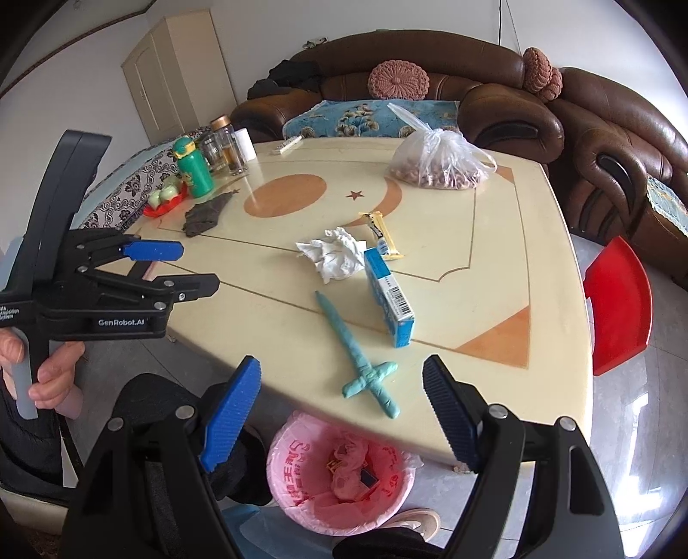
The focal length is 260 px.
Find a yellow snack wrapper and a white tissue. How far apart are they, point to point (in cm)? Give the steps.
Yellow snack wrapper: pixel (383, 239), depth ≈ 38.5 cm
White tissue: pixel (338, 257), depth ≈ 37.9 cm
Difference across the image ≈ 7.2 cm
Depth difference = 38.5 - 37.9 = 0.6 cm
Total distance = sqrt(difference across the image^2 + depth difference^2) = sqrt(7.2^2 + 0.6^2) = 7.2 cm
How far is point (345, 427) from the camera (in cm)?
27.0
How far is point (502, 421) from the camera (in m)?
0.07
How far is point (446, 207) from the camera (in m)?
0.46
